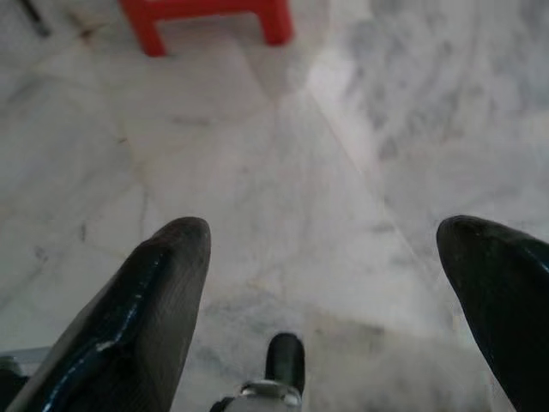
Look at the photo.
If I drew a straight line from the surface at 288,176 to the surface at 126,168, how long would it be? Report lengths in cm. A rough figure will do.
38 centimeters
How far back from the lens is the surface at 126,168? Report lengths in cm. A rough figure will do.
80 centimeters
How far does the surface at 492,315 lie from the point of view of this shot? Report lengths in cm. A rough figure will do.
8 centimeters
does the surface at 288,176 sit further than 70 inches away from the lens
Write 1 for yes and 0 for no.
0
